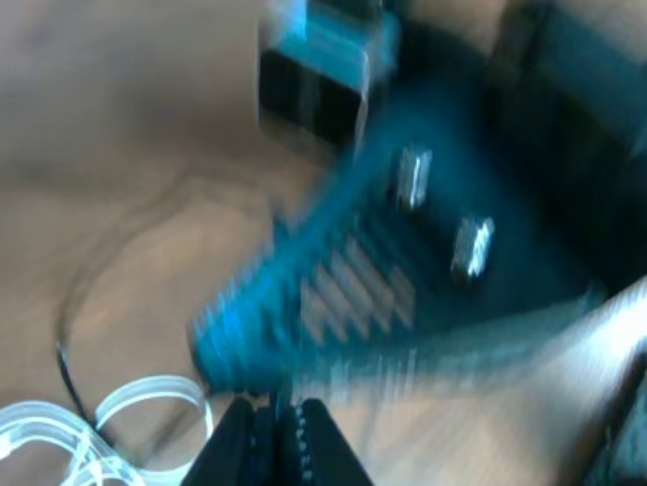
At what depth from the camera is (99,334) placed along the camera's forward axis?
37.4 cm

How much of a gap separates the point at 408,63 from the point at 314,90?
3.0 centimetres

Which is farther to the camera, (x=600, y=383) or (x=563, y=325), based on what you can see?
(x=600, y=383)

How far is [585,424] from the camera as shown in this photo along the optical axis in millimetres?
531

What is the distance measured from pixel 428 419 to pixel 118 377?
0.27 m

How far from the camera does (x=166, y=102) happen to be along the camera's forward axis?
0.48 m

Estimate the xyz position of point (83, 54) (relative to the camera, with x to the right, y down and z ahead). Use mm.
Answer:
(-226, -178, 459)

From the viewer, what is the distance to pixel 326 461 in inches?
2.72

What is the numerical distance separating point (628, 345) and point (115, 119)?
0.60 metres

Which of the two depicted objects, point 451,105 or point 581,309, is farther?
point 451,105

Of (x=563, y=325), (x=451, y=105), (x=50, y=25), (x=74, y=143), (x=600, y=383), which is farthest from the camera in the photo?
(x=600, y=383)

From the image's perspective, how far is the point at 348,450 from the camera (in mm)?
73

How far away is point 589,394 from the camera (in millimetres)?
548

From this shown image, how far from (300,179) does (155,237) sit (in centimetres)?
15.6

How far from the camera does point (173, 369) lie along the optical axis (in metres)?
0.39

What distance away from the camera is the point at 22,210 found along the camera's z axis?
0.39 meters

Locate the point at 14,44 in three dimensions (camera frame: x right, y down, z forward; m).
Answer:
(-0.279, -0.179, 0.434)

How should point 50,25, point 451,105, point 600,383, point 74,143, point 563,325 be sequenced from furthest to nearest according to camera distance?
point 600,383
point 50,25
point 74,143
point 451,105
point 563,325

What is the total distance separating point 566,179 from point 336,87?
0.07 metres

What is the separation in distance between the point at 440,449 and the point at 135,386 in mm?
269

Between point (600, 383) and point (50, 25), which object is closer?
point (50, 25)

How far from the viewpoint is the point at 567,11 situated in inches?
4.63

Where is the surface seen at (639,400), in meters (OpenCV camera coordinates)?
(0.320, 0.160, 0.543)
